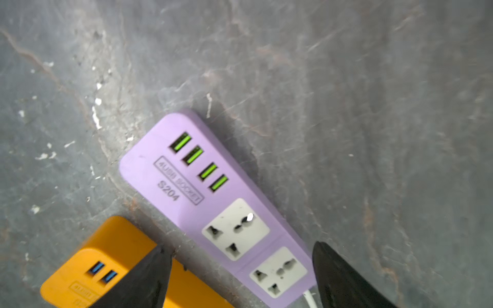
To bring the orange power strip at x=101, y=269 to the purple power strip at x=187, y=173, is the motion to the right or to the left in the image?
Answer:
right
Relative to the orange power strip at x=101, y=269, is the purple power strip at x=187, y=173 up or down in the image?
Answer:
up
